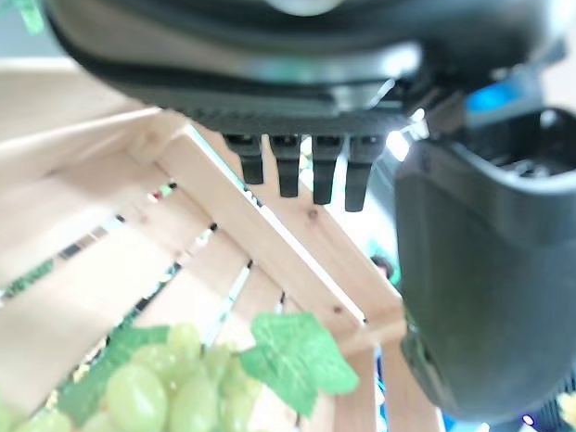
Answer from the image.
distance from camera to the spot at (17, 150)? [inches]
about 7.6 inches

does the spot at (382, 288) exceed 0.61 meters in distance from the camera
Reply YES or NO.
NO

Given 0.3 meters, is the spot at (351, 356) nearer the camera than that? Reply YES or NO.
NO

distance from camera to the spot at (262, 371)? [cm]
about 16.7 centimeters

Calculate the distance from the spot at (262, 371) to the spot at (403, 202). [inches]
about 5.8 inches

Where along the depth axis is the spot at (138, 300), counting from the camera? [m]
about 0.245 meters

